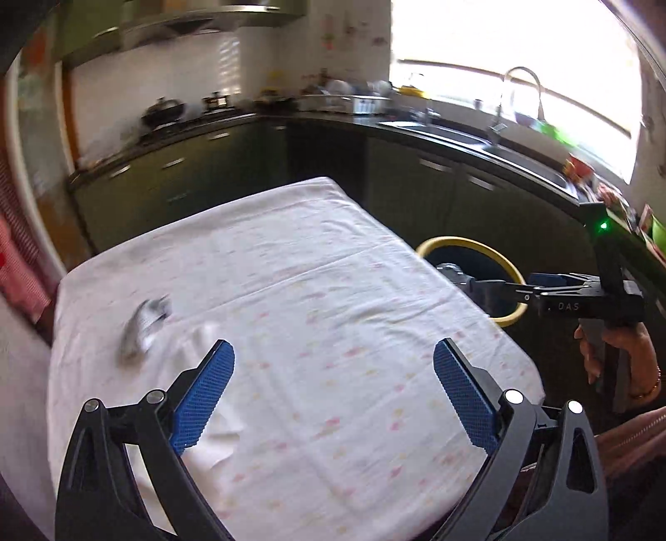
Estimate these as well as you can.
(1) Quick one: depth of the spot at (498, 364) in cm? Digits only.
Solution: 22.8
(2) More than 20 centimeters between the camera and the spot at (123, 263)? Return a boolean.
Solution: True
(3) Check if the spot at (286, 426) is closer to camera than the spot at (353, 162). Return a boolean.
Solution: True
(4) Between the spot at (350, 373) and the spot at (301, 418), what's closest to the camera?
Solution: spot at (301, 418)
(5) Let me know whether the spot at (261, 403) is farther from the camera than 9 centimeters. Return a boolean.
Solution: True
